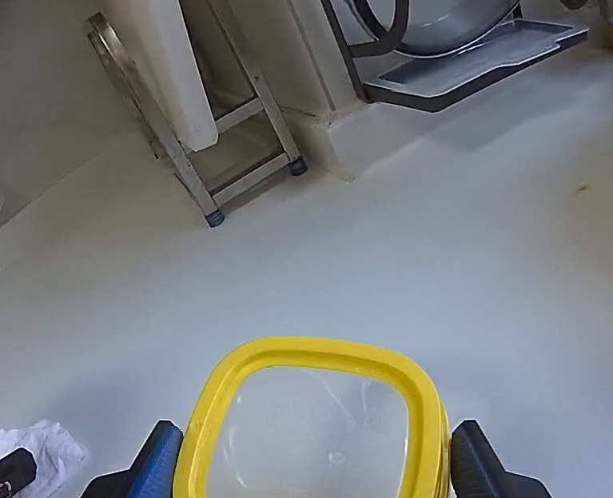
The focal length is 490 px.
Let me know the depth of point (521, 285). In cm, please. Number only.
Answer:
20.1
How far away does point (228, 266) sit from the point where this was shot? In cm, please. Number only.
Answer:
29.7
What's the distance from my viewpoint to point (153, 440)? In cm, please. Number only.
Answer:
10.4
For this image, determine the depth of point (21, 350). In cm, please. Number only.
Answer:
32.6
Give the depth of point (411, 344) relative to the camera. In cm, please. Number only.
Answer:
19.9
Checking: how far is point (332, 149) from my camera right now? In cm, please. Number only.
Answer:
31.2
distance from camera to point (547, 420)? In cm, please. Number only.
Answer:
14.9
